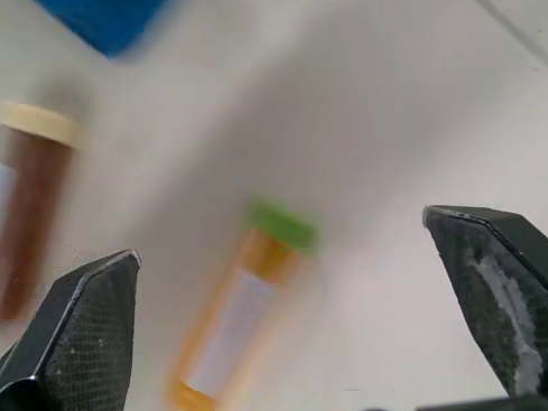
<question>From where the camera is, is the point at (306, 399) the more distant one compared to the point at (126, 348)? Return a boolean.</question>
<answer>true</answer>
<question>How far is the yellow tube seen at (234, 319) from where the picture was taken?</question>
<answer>0.195 m</answer>
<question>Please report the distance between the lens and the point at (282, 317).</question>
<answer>0.195 m</answer>
